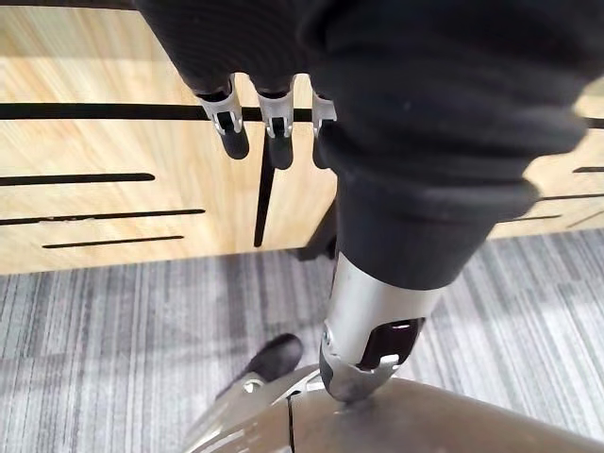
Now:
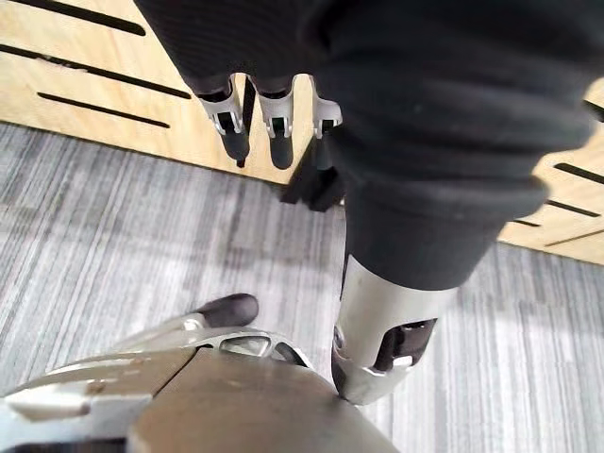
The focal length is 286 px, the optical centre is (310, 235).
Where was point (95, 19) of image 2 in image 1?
[99, 179]
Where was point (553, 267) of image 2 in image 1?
[576, 241]
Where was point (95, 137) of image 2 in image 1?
[107, 263]
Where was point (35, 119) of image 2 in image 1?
[41, 265]
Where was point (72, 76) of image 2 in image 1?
[78, 226]
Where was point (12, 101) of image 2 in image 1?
[15, 258]
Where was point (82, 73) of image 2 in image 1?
[89, 221]
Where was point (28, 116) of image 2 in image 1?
[34, 265]
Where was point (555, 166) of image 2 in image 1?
[573, 169]
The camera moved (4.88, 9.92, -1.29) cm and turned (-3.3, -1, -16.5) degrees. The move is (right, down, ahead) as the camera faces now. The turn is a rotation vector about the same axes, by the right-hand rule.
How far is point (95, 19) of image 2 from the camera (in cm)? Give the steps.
In image 1: (99, 179)
Lens distortion: small
Corrected for the turn = (99, 179) rotated by (3.3, 1, 16.5) degrees = (130, 105)
Shift in y = 105 − 19 = 86 px
Pixels from centre = 105 − 235 = -130 px
Depth = (focal length × move down − pixels from centre × move ahead) / shift = (286 × 9.92 − (-130) × (-1.29)) / 86 = (2837.12 − 167.7) / 86 = 2669.42 / 86 = 31.0 cm
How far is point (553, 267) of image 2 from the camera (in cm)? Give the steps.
In image 1: (576, 241)
Lens distortion: small
Corrected for the turn = (576, 241) rotated by (3.3, 1, 16.5) degrees = (573, 301)
Shift in y = 301 − 267 = 34 px
Pixels from centre = 301 − 235 = 66 px
Depth = (focal length × move down − pixels from centre × move ahead) / shift = (286 × 9.92 − 66 × (-1.29)) / 34 = (2837.12 − (-85.14)) / 34 = 2922.26 / 34 = 85.9 cm
